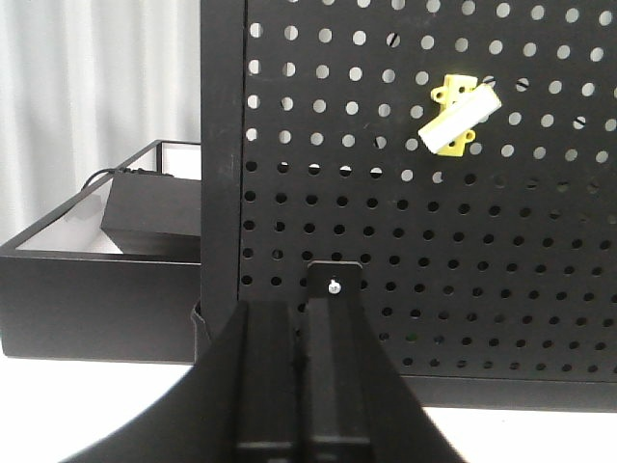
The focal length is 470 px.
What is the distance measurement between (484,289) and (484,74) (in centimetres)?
11.4

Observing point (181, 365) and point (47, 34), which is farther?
point (47, 34)

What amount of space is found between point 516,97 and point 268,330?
7.42 inches

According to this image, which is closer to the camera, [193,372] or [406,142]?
[193,372]

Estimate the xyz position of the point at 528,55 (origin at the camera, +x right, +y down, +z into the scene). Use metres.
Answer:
(0.107, -0.072, 0.222)

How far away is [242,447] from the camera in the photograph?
0.211ft

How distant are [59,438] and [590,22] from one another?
13.37 inches

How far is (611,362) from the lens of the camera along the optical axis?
27.8 cm

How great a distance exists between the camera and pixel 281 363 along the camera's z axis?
8.4 cm

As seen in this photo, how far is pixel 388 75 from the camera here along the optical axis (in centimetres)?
23.0

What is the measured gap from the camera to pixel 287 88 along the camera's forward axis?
0.225 m

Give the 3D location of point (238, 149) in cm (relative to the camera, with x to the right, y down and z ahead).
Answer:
(-2.9, -3.0, 23.2)

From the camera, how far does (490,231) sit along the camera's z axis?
24.9 cm

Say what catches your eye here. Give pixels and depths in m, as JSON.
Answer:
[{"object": "white pleated curtain", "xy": [88, 88], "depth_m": 0.896}, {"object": "shallow black tray", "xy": [57, 289], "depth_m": 0.288}, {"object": "black box", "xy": [154, 213], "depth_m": 0.298}]

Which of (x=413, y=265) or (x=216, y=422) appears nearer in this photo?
(x=216, y=422)

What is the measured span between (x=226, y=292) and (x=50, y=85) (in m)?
0.839

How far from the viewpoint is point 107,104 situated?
913mm

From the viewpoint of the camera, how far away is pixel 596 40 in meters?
0.220
